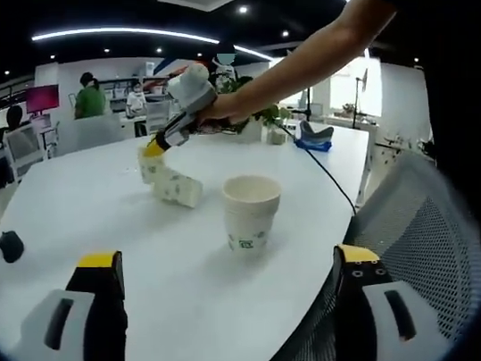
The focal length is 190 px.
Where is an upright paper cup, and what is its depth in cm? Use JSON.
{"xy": [250, 214], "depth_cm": 19.9}
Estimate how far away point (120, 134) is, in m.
1.068
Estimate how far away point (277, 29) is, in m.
3.837
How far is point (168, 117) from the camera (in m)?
3.127
